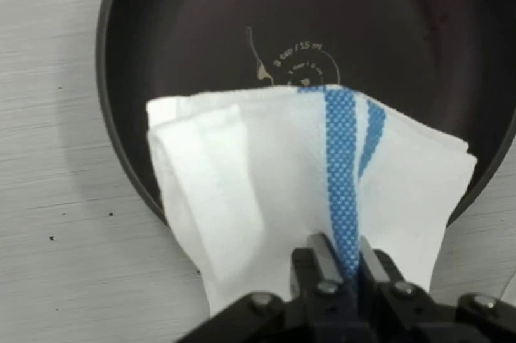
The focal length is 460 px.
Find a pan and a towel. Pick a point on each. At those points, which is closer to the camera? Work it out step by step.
Pan: pixel (383, 51), depth ≈ 36.9 cm
Towel: pixel (276, 184), depth ≈ 16.4 cm
Depths: 16.4 < 36.9
Closer: towel
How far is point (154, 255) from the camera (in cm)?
41.4
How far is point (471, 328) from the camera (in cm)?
10.4
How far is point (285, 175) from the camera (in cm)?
16.2
